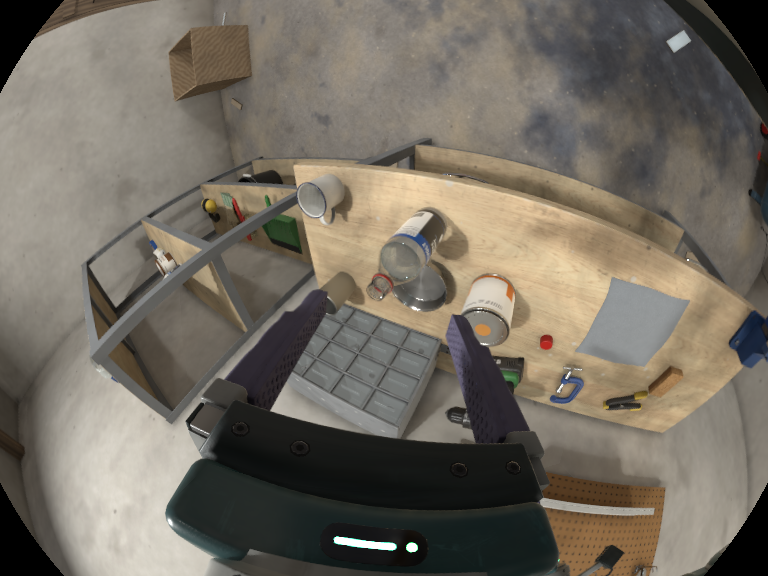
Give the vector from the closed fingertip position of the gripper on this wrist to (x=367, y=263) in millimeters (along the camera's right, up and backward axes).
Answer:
(-47, 83, -527)

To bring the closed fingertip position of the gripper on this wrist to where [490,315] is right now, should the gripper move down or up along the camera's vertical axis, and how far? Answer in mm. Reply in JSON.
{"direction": "down", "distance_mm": 33}

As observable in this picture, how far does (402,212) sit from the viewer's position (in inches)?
21.47

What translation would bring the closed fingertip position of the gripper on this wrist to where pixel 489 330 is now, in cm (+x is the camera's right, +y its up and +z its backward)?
(20.2, -6.5, -30.4)

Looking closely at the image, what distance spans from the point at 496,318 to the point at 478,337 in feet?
0.23

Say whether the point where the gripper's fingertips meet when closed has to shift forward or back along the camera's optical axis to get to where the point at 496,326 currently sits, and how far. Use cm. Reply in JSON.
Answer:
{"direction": "forward", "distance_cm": 29.0}

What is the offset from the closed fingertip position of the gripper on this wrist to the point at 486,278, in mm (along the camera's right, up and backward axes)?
(215, 37, -355)

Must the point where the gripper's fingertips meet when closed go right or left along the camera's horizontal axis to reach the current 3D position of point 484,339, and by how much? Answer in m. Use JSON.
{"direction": "right", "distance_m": 0.201}

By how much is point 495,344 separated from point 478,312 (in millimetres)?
90

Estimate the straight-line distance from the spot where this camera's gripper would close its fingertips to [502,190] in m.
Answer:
0.39

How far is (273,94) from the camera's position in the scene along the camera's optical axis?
1.36m

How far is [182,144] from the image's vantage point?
1437mm

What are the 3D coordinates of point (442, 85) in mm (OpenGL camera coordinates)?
(284, 982, -969)

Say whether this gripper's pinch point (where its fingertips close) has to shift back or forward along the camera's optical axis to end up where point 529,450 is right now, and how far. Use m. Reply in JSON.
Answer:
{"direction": "back", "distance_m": 0.105}

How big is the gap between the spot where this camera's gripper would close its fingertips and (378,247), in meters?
0.49

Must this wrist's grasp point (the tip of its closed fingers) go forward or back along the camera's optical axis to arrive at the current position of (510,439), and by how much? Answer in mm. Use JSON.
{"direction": "back", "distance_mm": 99}

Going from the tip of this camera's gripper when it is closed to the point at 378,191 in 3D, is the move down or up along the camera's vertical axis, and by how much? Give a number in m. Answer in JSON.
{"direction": "up", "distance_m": 0.228}

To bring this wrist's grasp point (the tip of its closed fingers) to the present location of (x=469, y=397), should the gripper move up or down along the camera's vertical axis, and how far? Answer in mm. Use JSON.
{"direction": "down", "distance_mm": 32}

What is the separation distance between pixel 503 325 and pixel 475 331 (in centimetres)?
6.4

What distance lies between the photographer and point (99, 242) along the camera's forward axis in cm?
104.6
